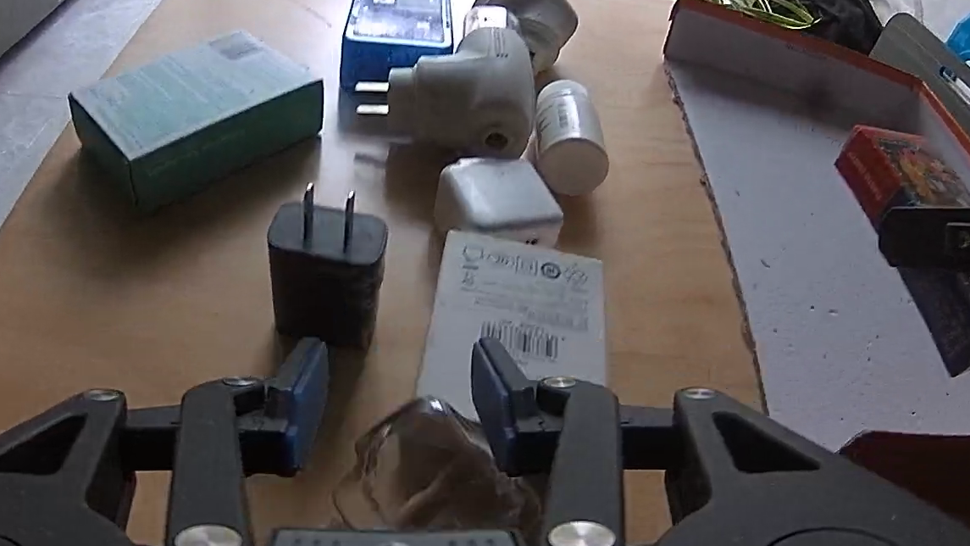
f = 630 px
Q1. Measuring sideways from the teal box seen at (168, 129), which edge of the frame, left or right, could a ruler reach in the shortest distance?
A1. left

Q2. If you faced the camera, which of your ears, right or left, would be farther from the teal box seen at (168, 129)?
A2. left

